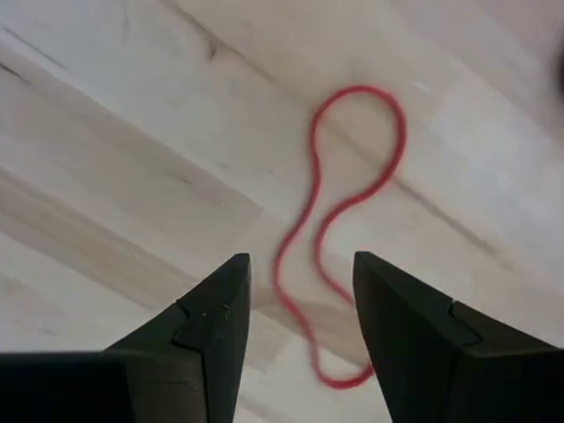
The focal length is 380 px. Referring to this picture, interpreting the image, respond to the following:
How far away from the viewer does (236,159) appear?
0.16 m

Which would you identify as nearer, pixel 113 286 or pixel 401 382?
pixel 401 382

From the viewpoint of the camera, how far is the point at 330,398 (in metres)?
0.21

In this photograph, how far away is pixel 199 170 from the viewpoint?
0.532 feet

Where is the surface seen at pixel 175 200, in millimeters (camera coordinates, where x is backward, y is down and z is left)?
(-166, -5, 46)

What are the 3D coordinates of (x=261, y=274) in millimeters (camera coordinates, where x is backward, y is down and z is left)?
(-180, 29, 10)

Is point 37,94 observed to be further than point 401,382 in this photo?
Yes

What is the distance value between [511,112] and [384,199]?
62mm

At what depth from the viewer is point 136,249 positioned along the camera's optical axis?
6.81 inches

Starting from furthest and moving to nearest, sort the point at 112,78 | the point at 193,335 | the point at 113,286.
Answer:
the point at 113,286 > the point at 112,78 > the point at 193,335

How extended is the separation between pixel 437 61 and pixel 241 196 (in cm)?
9.6

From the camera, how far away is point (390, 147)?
0.532ft

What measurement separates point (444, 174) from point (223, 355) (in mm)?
133

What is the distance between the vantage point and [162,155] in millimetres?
159

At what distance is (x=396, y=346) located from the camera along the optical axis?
0.268ft

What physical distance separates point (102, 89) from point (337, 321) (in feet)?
0.48

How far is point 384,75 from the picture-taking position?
0.501 feet
